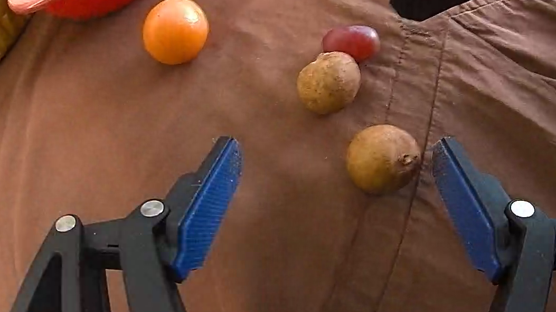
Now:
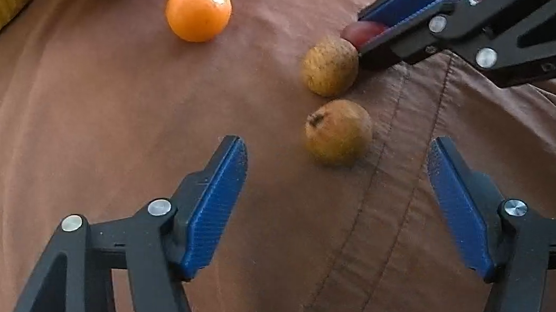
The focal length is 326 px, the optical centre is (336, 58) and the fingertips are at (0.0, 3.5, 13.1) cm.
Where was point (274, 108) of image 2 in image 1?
[263, 126]
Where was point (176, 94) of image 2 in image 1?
[163, 119]
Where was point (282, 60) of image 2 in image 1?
[266, 74]
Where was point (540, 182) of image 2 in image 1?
[549, 176]
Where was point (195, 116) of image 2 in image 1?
[183, 139]
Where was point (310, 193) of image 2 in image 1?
[308, 211]
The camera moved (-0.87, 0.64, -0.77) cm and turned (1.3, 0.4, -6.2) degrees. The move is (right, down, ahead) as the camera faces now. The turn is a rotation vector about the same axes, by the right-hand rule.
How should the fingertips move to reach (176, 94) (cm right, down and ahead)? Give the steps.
Match in image 1: (163, 119)
Lens distortion: too large to triangulate
Depth by eye ≈ 15.3 cm
Right of the camera ≈ -8.2 cm
Down from the camera ≈ 1.8 cm
From the fingertips = (right, down, depth) − fingertips = (-8.2, 1.8, 15.3) − (0.0, 3.5, 13.1) = (-8.2, -1.7, 2.2) cm
Between the fingers? no
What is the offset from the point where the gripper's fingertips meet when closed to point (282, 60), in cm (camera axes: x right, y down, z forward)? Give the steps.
Match in image 1: (266, 74)
Lens distortion: small
With the camera's turn undone = (266, 74) rotated by (-1.3, -0.4, 6.2) degrees = (262, 74)
Parallax in x = 262 − 282 = -20 px
Pixels from centre = 262 − 336 = -74 px
Depth = (focal length × move right − pixels from centre × move ahead) / parallax = (326 × (-0.87) − (-74) × (-0.77)) / (-20) = (-283.62 − 56.98) / (-20) = -340.6 / (-20) = 17.0 cm
Right of the camera = (x − centre x) × depth / focal length = (282 − 336) × 17.0 / 326 = -2.8 cm
Down from the camera = (y − centre y) × depth / focal length = (60 − 58) × 17.0 / 326 = 0.1 cm
From the fingertips = (right, down, depth) − fingertips = (-2.8, 0.1, 17.0) − (0.0, 3.5, 13.1) = (-2.8, -3.4, 3.9) cm
Between the fingers? no
